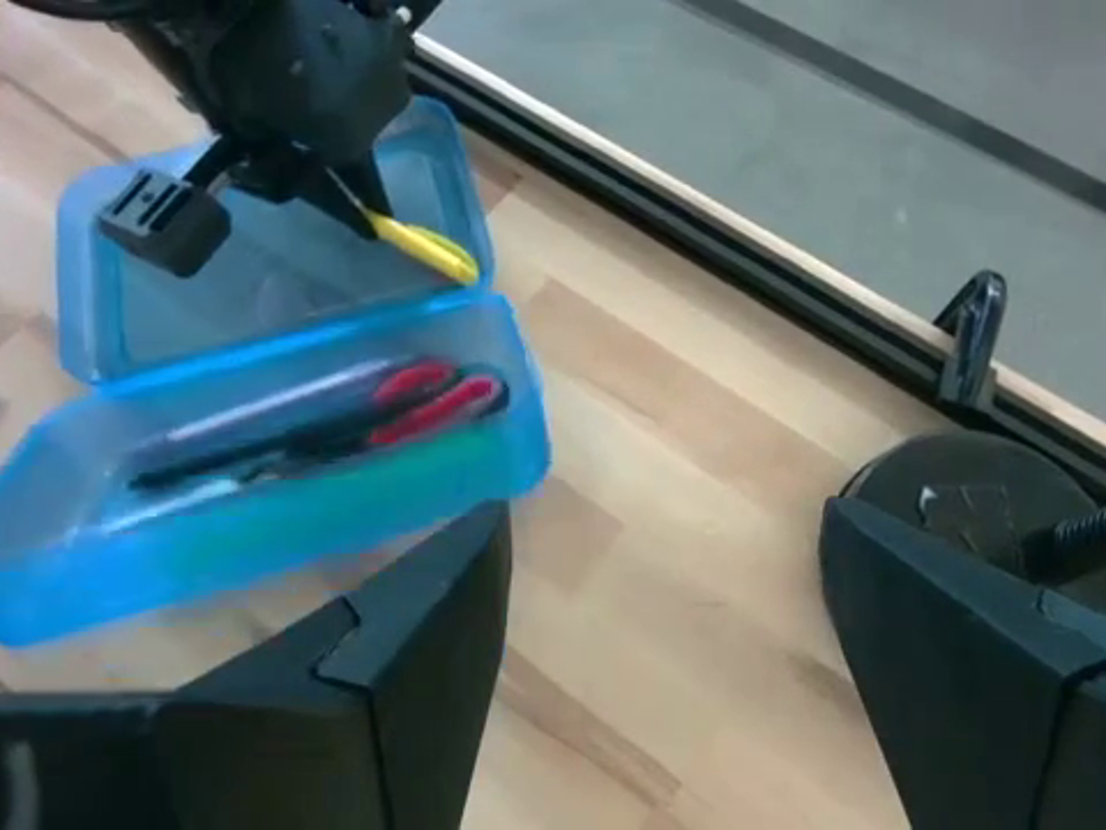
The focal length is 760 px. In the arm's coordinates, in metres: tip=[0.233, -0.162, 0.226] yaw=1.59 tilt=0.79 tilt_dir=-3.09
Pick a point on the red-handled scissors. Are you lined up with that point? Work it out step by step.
Red-handled scissors: pixel (427, 402)
Spot straight below the gripper: (658, 685)
Gap right in the image ≈ -0.111 m
Gap up in the image ≈ 0.127 m
Image right, in the arm's axes = (cos(yaw), sin(yaw)) = (cos(1.59), sin(1.59)) = (-0.019, 1.000)
Image up, in the arm's axes = (-sin(yaw), cos(yaw)) = (-1.000, -0.019)
Move = gap right × image right + gap up × image up = -0.111 × (-0.019, 1.000) + 0.127 × (-1.000, -0.019) = (-0.125, -0.113) m
Goal = tip + move = (0.233, -0.162) + (-0.125, -0.113) = (0.108, -0.275) m
Length of the move = √((-0.125)² + (-0.113)²) = 0.169 m
Lined up (within 0.02 m)? 0.169 ≥ 0.02, so no
